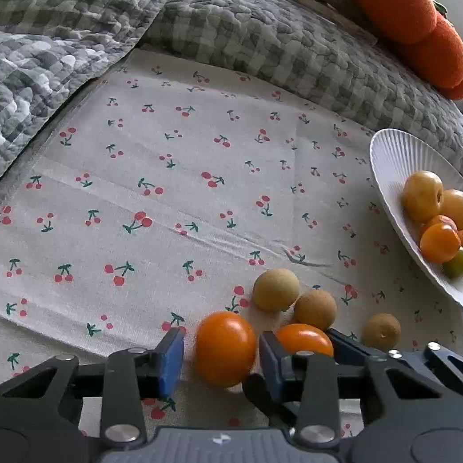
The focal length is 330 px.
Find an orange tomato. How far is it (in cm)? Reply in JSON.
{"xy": [226, 342], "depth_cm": 14.4}
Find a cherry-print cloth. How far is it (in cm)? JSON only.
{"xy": [189, 178], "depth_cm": 22.9}
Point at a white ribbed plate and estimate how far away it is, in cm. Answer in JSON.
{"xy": [399, 154], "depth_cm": 29.5}
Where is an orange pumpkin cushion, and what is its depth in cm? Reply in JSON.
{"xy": [394, 9], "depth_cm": 30.8}
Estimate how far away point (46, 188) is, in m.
0.19
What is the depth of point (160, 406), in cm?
15.4
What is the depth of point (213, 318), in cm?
15.4
